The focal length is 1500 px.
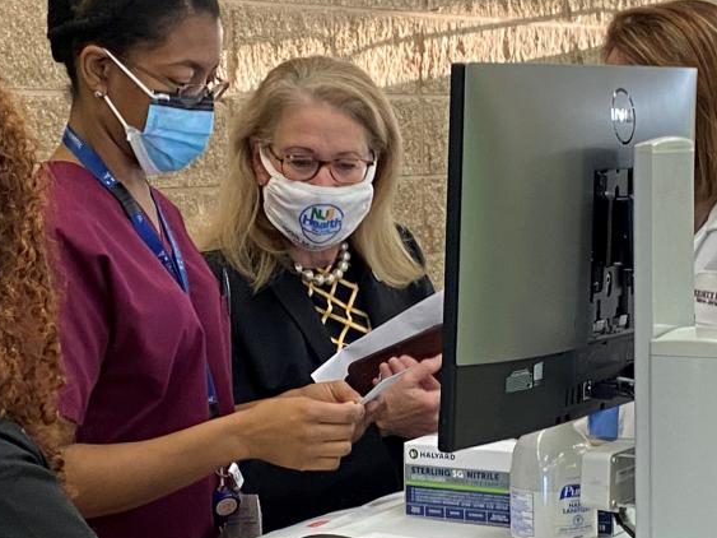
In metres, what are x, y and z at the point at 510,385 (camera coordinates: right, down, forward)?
(0.14, 0.11, 1.40)

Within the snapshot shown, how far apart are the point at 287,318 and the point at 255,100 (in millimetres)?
349

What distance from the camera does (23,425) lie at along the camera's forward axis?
1203mm

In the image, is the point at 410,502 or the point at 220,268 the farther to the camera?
the point at 220,268

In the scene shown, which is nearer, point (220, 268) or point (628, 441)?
point (628, 441)

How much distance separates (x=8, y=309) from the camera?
1198mm

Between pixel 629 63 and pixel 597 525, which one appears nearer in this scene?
pixel 597 525

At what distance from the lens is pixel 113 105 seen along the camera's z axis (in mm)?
1771

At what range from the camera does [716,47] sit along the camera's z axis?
1886mm

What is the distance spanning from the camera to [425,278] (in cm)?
230

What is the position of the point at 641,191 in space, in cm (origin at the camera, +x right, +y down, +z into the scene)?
(27, -7, 144)

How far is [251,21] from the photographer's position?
11.3ft

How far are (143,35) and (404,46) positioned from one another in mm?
2206

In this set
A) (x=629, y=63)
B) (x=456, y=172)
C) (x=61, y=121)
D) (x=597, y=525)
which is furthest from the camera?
(x=61, y=121)

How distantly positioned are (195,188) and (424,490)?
1719 millimetres

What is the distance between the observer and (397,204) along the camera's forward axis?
3.89 m

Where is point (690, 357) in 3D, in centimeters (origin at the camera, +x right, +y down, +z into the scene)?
(31, 8, 141)

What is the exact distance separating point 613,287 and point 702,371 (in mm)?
185

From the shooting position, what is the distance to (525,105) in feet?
4.52

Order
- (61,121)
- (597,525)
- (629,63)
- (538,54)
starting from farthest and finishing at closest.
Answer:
(538,54) → (61,121) → (629,63) → (597,525)

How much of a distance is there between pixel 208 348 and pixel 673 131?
62 centimetres

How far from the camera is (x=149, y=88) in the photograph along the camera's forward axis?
5.81 ft

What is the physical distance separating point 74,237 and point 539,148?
542mm
